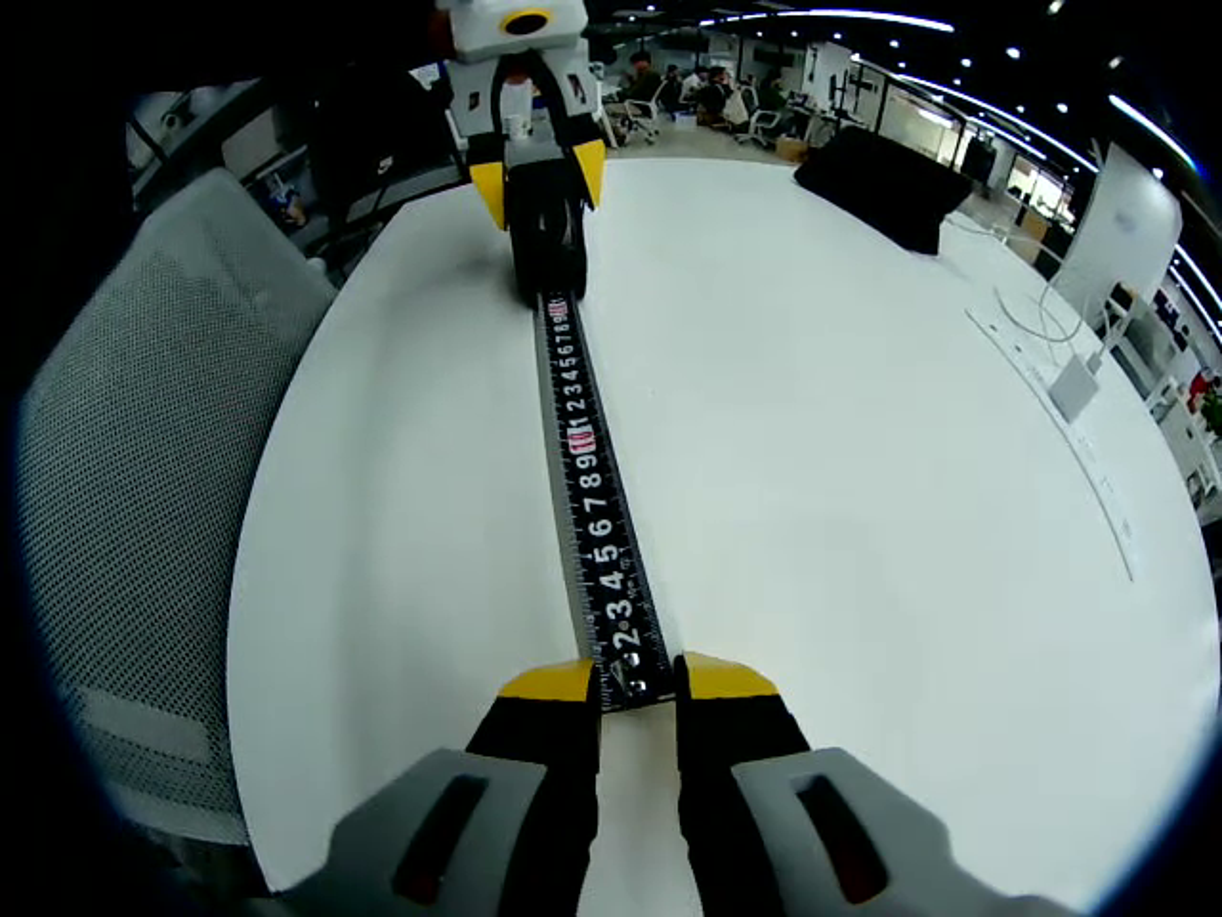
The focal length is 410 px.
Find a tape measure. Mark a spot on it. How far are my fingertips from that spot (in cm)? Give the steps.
Where the fingertips would meet: pixel (639, 655), depth ~ 12.5 cm
Tape measure: pixel (621, 631), depth ~ 12.5 cm
Forward = object depth - fingertip depth = 12.5 - 12.5 = 0.0 cm
Right of the fingertips ~ -0.6 cm
Down from the fingertips ~ -0.9 cm
Straight-line distance = sqrt(forward**2 + right**2 + down**2) = sqrt(0.0**2 + (-0.6)**2 + (-0.9)**2) = 1.1 cm
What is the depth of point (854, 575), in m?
0.139
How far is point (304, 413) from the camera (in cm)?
19.4
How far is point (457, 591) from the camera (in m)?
0.138
